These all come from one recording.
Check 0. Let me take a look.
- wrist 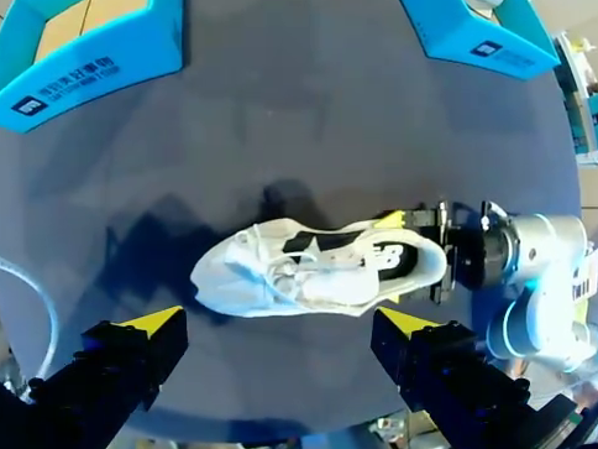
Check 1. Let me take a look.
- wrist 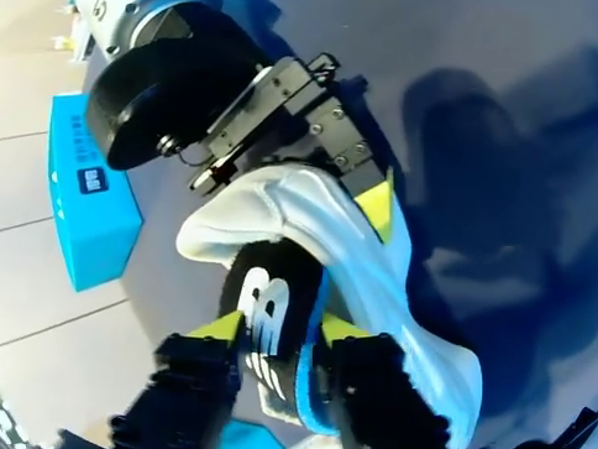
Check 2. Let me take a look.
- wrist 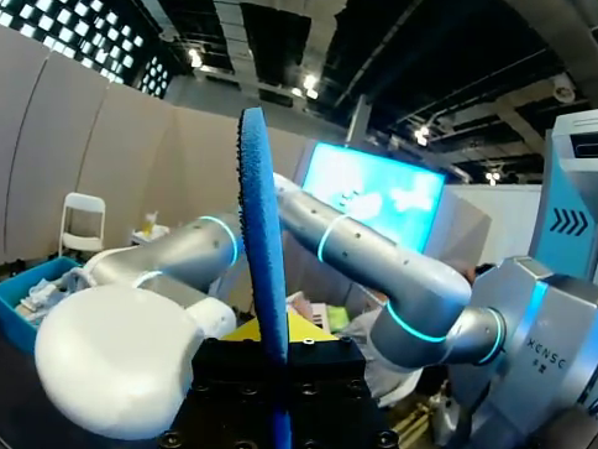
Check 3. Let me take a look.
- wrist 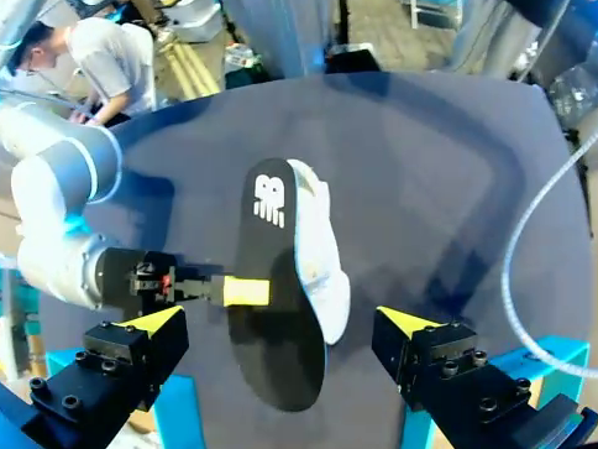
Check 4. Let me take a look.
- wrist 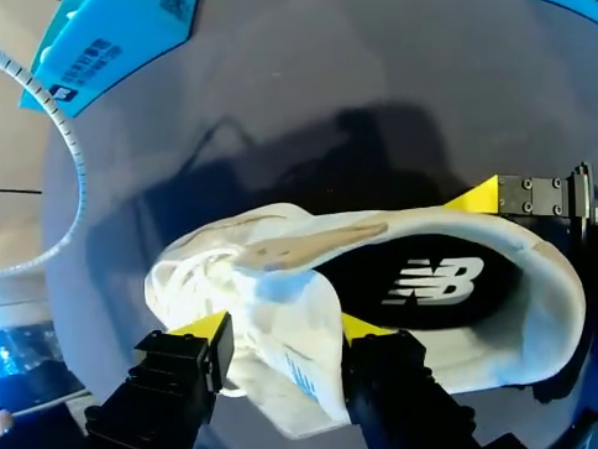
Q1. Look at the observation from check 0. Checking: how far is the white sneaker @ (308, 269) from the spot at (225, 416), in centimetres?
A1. 32.6

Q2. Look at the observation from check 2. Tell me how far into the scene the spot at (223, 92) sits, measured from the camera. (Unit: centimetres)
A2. 706.0

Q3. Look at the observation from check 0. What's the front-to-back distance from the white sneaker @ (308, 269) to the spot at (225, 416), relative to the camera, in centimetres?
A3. 9.3

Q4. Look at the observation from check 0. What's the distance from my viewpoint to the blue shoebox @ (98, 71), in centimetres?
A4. 22.2

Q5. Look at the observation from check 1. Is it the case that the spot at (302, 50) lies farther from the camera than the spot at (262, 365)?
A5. yep

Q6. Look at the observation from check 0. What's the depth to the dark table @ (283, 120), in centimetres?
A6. 32.8

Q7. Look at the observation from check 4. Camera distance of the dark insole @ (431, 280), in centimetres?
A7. 13.0

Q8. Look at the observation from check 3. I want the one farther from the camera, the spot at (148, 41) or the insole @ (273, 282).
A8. spot at (148, 41)

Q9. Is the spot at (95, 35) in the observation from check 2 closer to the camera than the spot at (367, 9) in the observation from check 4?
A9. nope

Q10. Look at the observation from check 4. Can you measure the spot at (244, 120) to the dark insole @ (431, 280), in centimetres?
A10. 19.4

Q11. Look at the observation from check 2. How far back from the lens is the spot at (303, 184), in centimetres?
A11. 214.9

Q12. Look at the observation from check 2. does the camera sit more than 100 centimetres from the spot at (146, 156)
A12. yep

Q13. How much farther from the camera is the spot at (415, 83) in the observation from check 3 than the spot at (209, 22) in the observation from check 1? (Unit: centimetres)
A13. 38.9

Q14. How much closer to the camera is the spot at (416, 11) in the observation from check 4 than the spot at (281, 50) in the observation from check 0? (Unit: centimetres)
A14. 16.3

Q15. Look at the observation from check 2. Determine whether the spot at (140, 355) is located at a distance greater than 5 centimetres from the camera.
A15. yep

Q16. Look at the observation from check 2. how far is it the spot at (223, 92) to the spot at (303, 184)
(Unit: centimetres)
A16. 659.5

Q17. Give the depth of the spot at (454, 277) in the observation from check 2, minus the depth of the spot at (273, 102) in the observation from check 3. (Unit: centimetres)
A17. -18.4

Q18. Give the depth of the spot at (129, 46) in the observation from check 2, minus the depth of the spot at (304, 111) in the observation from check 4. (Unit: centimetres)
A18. 419.7

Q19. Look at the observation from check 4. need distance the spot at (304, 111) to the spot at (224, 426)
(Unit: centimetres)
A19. 35.5

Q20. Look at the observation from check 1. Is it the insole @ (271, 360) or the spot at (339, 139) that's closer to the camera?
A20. insole @ (271, 360)

